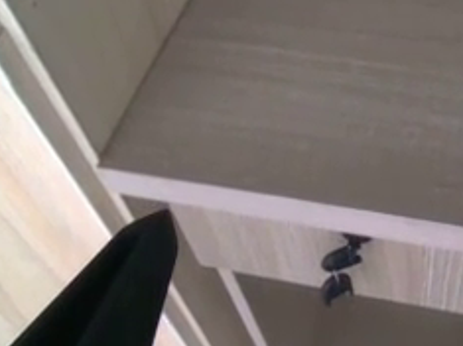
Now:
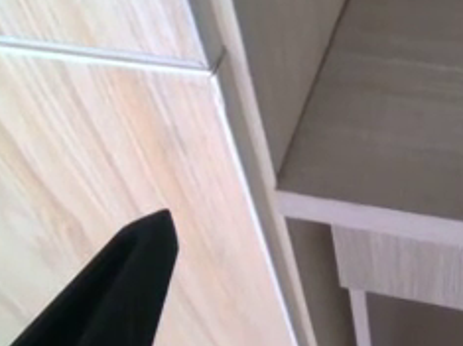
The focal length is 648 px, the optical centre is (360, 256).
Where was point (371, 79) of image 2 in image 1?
[206, 62]
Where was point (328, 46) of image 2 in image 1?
[171, 32]
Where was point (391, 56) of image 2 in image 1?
[229, 40]
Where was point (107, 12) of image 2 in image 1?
out of view
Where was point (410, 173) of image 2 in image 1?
[225, 150]
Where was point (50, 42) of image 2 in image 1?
out of view
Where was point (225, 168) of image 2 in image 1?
[36, 144]
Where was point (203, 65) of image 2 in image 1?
out of view
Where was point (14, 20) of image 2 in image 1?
out of view
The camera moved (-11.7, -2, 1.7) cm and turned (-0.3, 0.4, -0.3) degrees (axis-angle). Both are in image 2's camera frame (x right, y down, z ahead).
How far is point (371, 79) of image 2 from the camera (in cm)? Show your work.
In image 1: (206, 62)
Lens distortion: small
Corrected for the turn = (206, 62) rotated by (0.3, -0.4, 0.3) degrees = (202, 57)
Shift in x = 202 - 371 = -169 px
Pixels from centre = 202 - 360 = -158 px
Depth = (focal length · move right - pixels from centre · move ahead) / shift = (648 · (-11.7) - (-158) · 1.7) / (-169) = (-7581.6 - (-268.6)) / (-169) = -7313 / (-169) = 43.3 cm
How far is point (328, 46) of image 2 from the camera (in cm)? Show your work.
In image 1: (171, 32)
Lens distortion: small
Corrected for the turn = (171, 32) rotated by (0.3, -0.4, 0.3) degrees = (167, 27)
Shift in x = 167 - 328 = -161 px
Pixels from centre = 167 - 360 = -193 px
Depth = (focal length · move right - pixels from centre · move ahead) / shift = (648 · (-11.7) - (-193) · 1.7) / (-161) = (-7581.6 - (-328.1)) / (-161) = -7253.5 / (-161) = 45.1 cm
